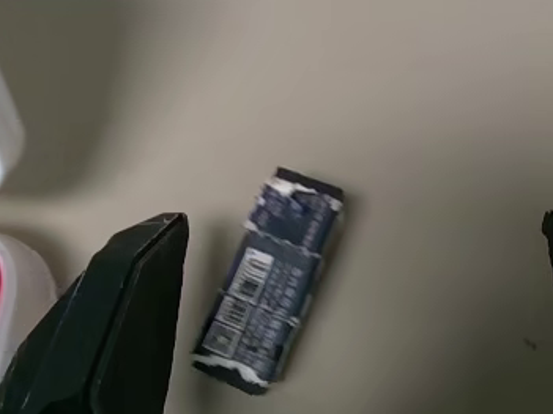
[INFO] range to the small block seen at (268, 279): 12 centimeters
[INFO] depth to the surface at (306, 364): 13 centimeters
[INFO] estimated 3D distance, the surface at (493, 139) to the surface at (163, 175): 8 centimeters
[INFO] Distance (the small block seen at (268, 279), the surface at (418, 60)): 7 centimeters
